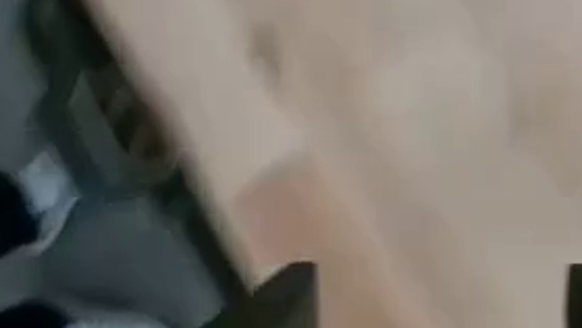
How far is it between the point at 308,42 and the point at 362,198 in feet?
0.237

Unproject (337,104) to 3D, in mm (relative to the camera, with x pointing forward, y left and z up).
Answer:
(296, -21, 26)

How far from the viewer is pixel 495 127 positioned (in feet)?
0.899

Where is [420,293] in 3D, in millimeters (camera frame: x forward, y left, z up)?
(290, -57, -57)

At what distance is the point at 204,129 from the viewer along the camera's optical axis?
0.317 meters

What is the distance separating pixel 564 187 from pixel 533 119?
0.103 feet

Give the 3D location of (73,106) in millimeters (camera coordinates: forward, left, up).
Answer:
(273, 82, 22)

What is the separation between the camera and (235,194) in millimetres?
314

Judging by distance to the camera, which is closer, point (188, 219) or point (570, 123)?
point (570, 123)

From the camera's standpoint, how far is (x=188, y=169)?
319 mm

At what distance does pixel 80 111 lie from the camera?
273 mm

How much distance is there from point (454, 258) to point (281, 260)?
0.078 meters

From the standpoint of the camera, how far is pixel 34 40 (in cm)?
29.6

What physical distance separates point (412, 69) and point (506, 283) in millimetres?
100

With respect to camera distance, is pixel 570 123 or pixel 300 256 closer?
pixel 570 123

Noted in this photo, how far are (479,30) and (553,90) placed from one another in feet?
0.130

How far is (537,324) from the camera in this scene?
0.274 meters

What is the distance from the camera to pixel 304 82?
300 mm

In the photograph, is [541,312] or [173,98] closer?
[541,312]

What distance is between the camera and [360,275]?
29.8cm

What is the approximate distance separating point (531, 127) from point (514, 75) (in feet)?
0.074
